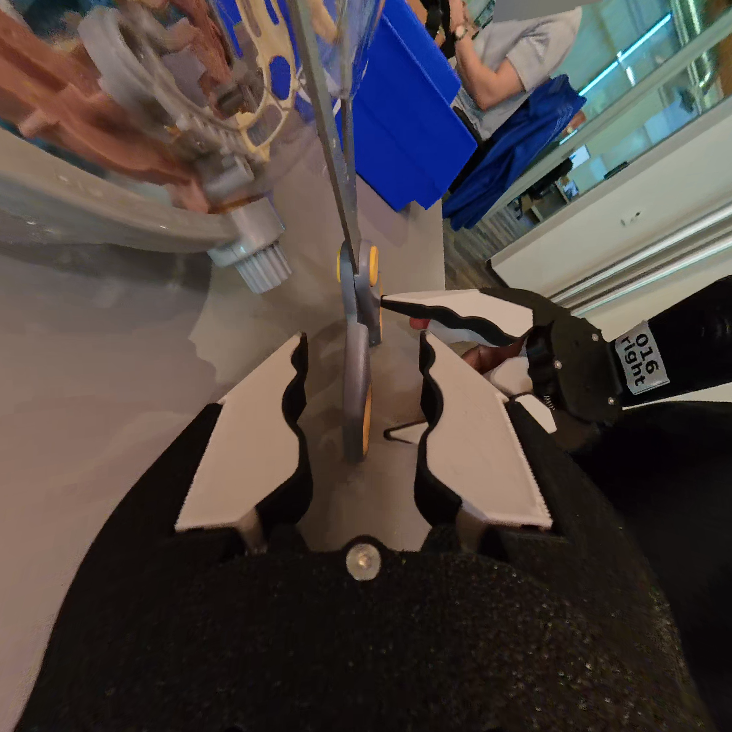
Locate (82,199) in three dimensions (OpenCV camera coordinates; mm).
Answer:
(-57, -34, 62)

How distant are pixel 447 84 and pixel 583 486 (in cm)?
52.7

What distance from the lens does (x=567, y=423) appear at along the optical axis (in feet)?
0.61

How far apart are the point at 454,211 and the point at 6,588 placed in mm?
1965

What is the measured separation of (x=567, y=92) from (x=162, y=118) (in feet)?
7.00

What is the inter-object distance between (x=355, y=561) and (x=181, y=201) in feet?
0.34

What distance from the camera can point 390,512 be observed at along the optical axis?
18.3 cm

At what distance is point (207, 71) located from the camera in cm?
7.2

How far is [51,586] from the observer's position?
90mm

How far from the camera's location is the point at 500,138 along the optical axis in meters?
1.50

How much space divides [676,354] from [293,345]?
0.652 ft

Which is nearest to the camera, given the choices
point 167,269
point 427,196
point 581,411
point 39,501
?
point 39,501

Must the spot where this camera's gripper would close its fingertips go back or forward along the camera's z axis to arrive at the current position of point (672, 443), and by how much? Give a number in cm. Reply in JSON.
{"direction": "forward", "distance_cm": 13.2}

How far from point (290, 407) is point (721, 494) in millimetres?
341

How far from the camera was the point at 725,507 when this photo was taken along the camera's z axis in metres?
0.23

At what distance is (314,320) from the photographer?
0.669ft

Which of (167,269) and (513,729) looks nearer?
(513,729)

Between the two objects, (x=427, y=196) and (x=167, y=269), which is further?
(x=427, y=196)

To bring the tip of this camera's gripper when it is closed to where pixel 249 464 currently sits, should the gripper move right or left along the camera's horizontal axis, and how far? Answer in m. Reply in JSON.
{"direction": "left", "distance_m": 0.028}

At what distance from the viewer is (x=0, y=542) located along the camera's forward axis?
87mm

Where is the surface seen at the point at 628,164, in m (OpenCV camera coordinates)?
(1.986, -1.526, 2.326)

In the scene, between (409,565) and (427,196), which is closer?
(409,565)

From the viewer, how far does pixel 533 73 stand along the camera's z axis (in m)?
1.22

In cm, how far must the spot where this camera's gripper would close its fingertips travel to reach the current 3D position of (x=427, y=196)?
26.0

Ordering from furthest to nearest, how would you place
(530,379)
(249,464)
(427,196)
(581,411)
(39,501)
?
(427,196), (530,379), (581,411), (39,501), (249,464)

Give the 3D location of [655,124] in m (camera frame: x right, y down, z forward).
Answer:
(3.709, -3.090, 3.929)

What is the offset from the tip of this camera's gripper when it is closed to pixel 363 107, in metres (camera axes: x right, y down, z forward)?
(-0.002, -0.221, 0.128)
